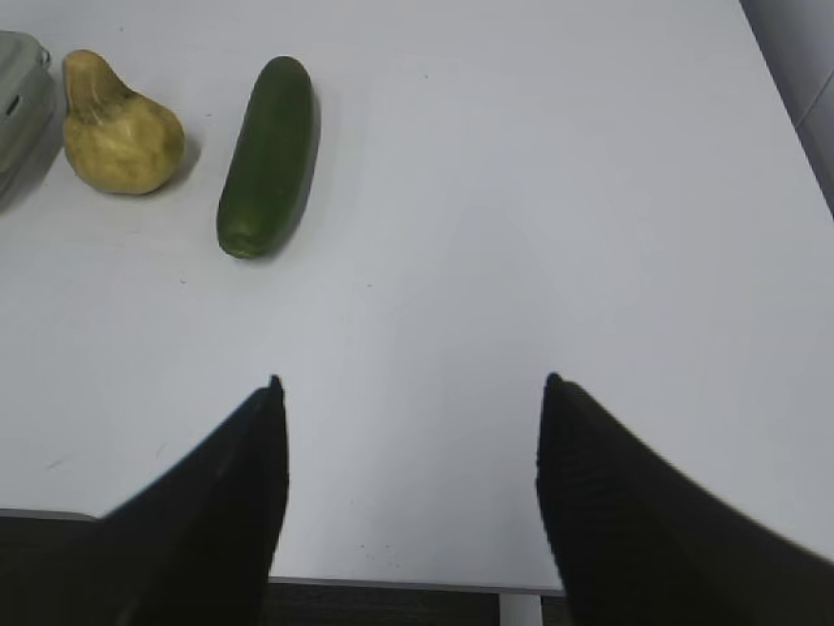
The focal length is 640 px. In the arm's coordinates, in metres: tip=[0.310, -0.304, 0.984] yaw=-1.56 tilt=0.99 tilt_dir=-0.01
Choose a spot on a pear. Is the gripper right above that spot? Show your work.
Pear: at (120, 134)
Where the gripper would land: (388, 585)
Error right in the picture ≈ -0.165 m
Error up in the picture ≈ 0.246 m
Picture right, in the arm's axes = (cos(yaw), sin(yaw)) = (cos(-1.56), sin(-1.56)) = (0.011, -1.000)
Picture up, in the arm's axes = (-sin(yaw), cos(yaw)) = (1.000, 0.011)
Move = error right * picture right + error up * picture up = -0.165 * (0.011, -1.000) + 0.246 * (1.000, 0.011) = (0.244, 0.168) m
Goal = tip + move = (0.310, -0.304) + (0.244, 0.168) = (0.554, -0.136) m
Distance to move = sqrt(0.244^2 + 0.168^2) = 0.296 m
Lined up (within 0.02 m)? 0.296 >= 0.02, so no
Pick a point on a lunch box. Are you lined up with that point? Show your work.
Lunch box: at (18, 112)
Where the gripper would land: (388, 585)
Error right in the picture ≈ -0.238 m
Error up in the picture ≈ 0.273 m
Picture right, in the arm's axes = (cos(yaw), sin(yaw)) = (cos(-1.56), sin(-1.56)) = (0.011, -1.000)
Picture up, in the arm's axes = (-sin(yaw), cos(yaw)) = (1.000, 0.011)
Move = error right * picture right + error up * picture up = -0.238 * (0.011, -1.000) + 0.273 * (1.000, 0.011) = (0.270, 0.241) m
Goal = tip + move = (0.310, -0.304) + (0.270, 0.241) = (0.580, -0.063) m
Distance to move = sqrt(0.270^2 + 0.241^2) = 0.362 m
Lined up (within 0.02 m)? 0.362 >= 0.02, so no
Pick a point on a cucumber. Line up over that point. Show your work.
Cucumber: at (266, 154)
Where the gripper would land: (388, 585)
Error right in the picture ≈ -0.080 m
Error up in the picture ≈ 0.244 m
Picture right, in the arm's axes = (cos(yaw), sin(yaw)) = (cos(-1.56), sin(-1.56)) = (0.011, -1.000)
Picture up, in the arm's axes = (-sin(yaw), cos(yaw)) = (1.000, 0.011)
Move = error right * picture right + error up * picture up = -0.080 * (0.011, -1.000) + 0.244 * (1.000, 0.011) = (0.243, 0.083) m
Goal = tip + move = (0.310, -0.304) + (0.243, 0.083) = (0.553, -0.221) m
Distance to move = sqrt(0.243^2 + 0.083^2) = 0.257 m
Already lined up (within 0.02 m)? 0.257 >= 0.02, so no
